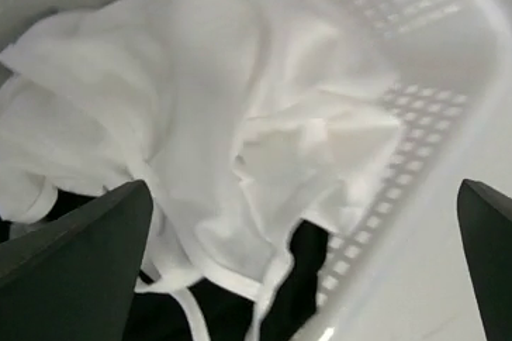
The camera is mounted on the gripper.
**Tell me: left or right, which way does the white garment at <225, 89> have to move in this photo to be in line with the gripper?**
right

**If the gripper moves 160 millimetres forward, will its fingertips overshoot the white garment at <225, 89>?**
Yep

